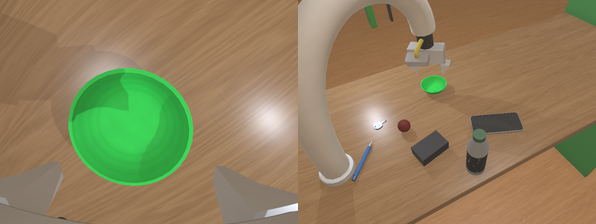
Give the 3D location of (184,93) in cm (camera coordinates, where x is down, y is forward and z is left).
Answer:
(-1.5, 16.0, -2.9)

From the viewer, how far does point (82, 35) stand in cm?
15.1

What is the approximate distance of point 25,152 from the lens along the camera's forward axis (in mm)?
190

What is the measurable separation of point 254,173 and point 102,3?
21.8 centimetres

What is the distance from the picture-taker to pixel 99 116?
16.4cm

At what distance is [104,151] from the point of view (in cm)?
16.8

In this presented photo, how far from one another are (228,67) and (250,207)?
121 mm

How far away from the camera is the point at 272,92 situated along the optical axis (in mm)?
155

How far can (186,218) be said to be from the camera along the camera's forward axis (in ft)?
0.662

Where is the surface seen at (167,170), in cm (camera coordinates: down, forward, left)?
(4.7, 15.2, -1.5)

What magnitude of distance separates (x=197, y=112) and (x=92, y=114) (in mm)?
89

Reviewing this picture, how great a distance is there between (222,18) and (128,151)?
140 mm

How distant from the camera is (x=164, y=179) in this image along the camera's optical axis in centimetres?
18.6

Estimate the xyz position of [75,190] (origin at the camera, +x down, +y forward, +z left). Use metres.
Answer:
(0.089, 0.199, 0.083)

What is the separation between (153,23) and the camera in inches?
5.72

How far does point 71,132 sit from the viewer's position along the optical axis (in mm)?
146
